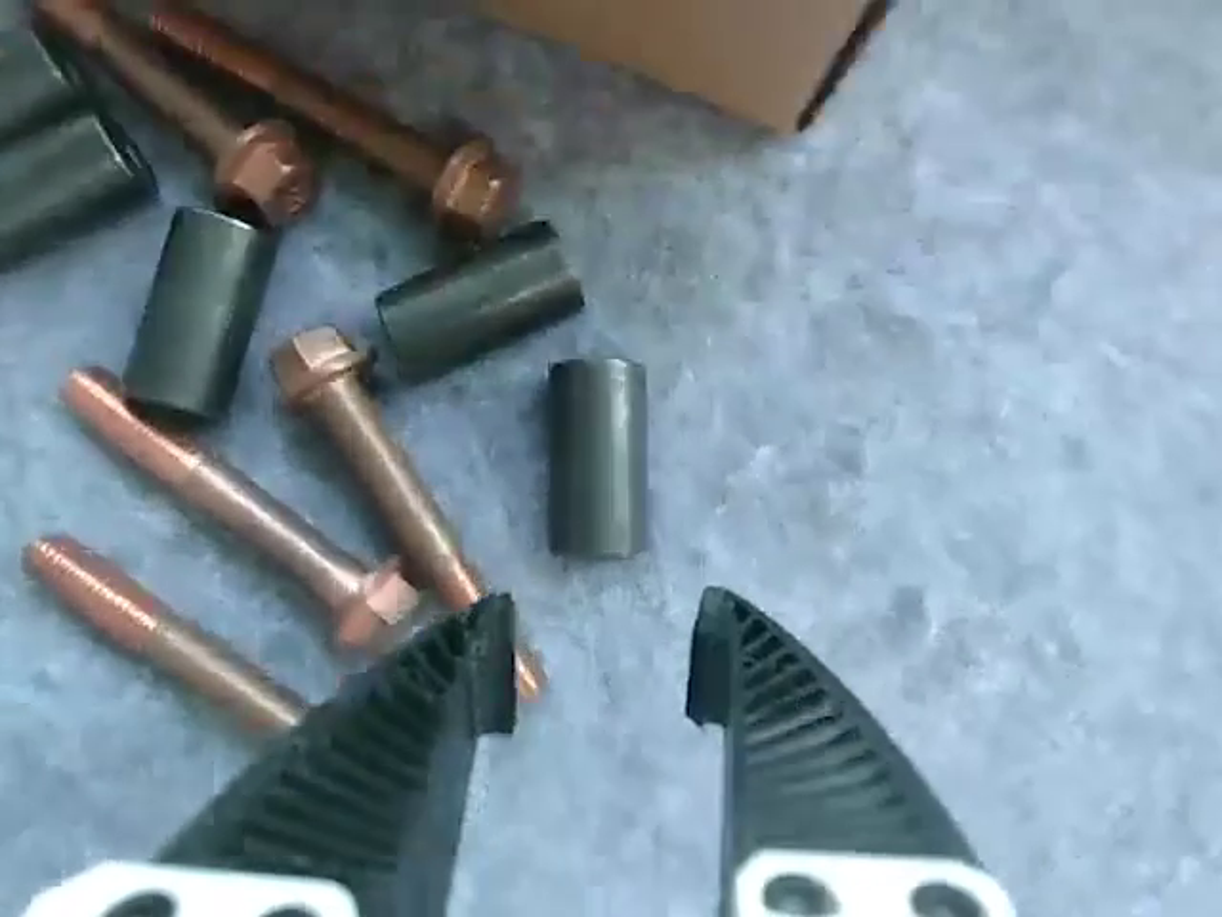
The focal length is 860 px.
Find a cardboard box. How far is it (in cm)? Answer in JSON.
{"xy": [669, 37], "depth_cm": 15.3}
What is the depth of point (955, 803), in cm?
16.1
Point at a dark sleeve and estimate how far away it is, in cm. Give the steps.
Pixel: (598, 459)
Edge pixels: (595, 358), (595, 558)
Span in pixels = 558 - 358 = 200 px
Actual span ≈ 3.6 cm
Distance = focal length * actual span / span in pixels = 860 * 3.6 / 200 = 15.5 cm
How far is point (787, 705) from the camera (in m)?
0.101
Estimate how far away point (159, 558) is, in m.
0.159
